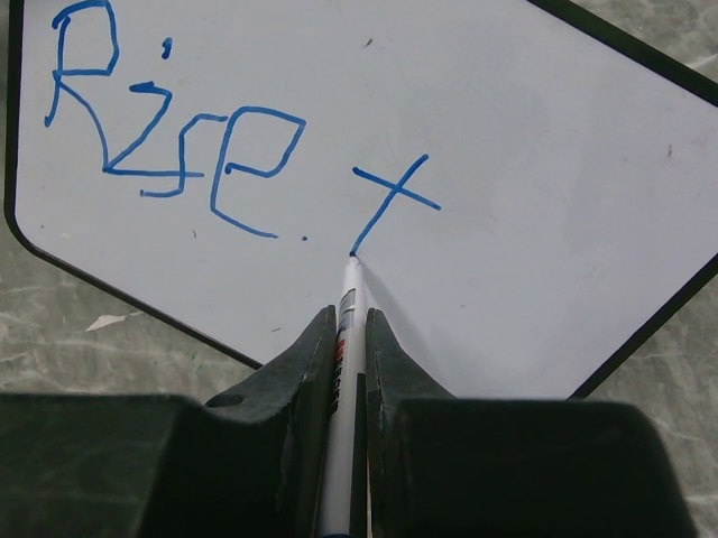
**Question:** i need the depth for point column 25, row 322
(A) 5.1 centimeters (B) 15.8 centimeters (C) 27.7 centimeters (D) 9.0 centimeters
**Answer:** C

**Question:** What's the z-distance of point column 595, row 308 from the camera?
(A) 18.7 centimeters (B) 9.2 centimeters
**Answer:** A

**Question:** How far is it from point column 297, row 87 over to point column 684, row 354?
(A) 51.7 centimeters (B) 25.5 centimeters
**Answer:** B

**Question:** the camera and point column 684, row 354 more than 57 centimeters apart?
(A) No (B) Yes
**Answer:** A

